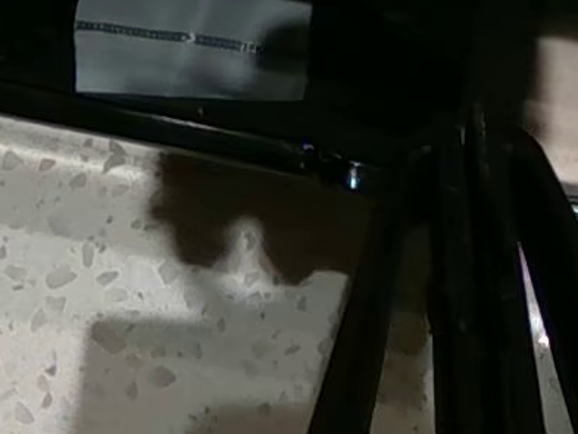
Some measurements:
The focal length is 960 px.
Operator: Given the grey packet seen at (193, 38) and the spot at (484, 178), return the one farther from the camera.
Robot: the grey packet seen at (193, 38)
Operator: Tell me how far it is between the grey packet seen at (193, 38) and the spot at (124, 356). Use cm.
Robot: 5.9 cm
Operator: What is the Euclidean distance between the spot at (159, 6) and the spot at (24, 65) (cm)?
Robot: 3.2 cm
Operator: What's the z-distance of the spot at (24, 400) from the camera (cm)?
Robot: 17.8 cm
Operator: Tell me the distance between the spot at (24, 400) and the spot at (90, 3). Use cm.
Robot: 7.2 cm
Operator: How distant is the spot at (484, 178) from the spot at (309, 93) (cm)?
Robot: 4.7 cm
